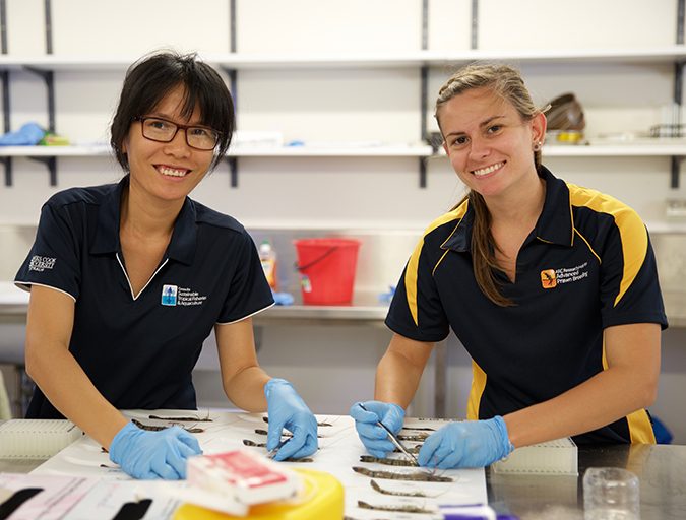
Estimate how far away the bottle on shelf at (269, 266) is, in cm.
328.3
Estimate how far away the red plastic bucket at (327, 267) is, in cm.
299.0
